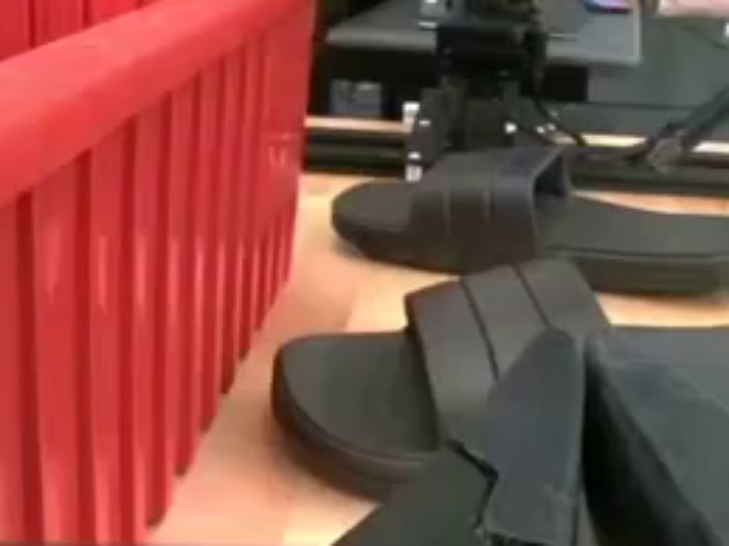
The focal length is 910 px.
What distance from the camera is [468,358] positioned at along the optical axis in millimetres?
392

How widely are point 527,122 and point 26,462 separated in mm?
601

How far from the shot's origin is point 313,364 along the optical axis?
1.463 feet

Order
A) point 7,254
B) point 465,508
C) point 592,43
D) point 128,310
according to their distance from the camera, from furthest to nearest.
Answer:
point 592,43, point 128,310, point 7,254, point 465,508

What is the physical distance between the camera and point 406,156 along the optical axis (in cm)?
82.3

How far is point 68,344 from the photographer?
235mm

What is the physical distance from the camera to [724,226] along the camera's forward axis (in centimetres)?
60.6

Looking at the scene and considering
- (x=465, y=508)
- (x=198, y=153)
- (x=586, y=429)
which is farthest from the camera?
(x=198, y=153)

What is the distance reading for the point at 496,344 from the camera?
0.396 metres

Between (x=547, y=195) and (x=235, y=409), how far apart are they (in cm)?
30.5

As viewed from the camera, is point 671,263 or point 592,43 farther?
point 592,43

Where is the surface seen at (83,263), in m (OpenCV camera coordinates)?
(-0.068, -0.003, 0.235)

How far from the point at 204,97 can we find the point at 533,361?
0.784 feet

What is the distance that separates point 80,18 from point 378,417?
13.65 inches

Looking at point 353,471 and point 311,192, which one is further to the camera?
point 311,192

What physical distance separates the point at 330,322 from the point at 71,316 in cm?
32.3

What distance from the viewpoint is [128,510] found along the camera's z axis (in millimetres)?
320

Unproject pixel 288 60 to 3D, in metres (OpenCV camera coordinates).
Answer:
(-0.036, -0.104, 0.448)

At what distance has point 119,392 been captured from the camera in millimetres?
286

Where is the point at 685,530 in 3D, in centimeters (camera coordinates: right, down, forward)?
(2.3, 1.8, 6.2)

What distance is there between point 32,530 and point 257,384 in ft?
0.826

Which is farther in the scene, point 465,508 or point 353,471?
point 353,471

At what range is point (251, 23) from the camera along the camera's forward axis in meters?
0.311
